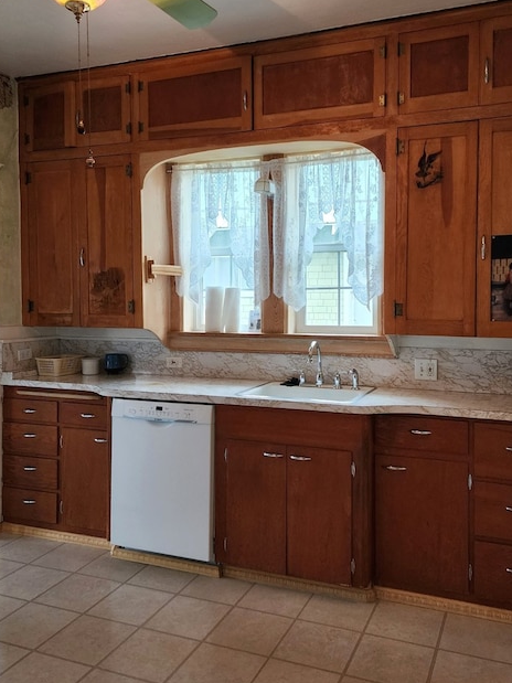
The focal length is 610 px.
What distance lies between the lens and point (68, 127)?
372cm

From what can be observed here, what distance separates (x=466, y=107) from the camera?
279 cm

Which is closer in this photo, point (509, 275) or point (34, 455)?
point (509, 275)

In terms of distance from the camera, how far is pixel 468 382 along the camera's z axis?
124 inches

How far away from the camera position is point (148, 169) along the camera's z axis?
139 inches

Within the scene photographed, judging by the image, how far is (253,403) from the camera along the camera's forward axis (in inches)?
118

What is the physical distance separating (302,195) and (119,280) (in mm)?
1195

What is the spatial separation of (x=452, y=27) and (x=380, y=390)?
1.81m

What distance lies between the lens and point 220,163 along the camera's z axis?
12.1 ft

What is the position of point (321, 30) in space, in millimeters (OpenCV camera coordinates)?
(331, -1569, 3028)

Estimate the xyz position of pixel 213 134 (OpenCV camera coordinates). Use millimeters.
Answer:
(-230, -1133, 3319)

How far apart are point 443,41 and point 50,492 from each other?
3.20 meters

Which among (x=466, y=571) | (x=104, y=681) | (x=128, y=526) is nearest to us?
(x=104, y=681)

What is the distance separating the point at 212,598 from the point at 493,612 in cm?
127

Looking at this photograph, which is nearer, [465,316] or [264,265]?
[465,316]

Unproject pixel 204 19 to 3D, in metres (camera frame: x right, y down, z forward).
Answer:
(-0.19, -1.19, 2.23)

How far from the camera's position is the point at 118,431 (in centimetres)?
331

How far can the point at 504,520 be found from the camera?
2.66 metres

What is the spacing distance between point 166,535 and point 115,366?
1.14 metres

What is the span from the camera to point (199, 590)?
302cm

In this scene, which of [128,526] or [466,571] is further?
[128,526]

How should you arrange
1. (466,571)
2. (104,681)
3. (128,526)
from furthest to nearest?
(128,526) > (466,571) > (104,681)

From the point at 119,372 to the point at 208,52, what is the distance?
196 cm
